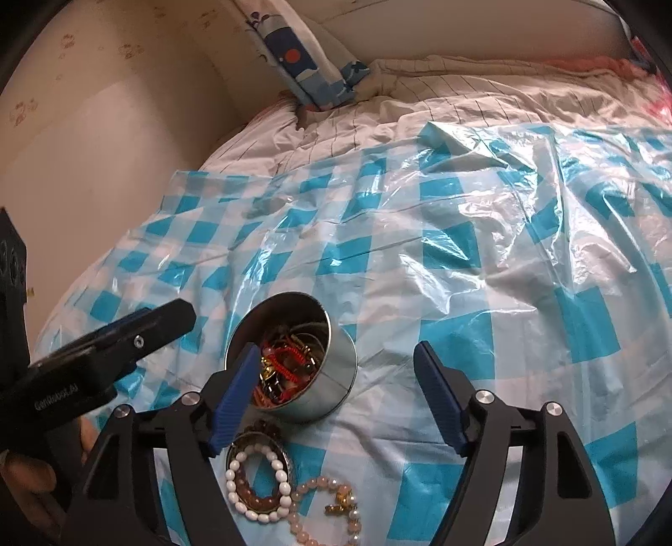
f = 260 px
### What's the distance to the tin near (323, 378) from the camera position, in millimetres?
157

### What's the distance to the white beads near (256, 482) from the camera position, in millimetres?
149

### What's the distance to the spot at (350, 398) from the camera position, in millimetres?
177

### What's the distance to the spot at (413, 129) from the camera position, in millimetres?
427

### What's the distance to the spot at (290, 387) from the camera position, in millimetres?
189

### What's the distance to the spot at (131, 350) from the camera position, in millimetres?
83

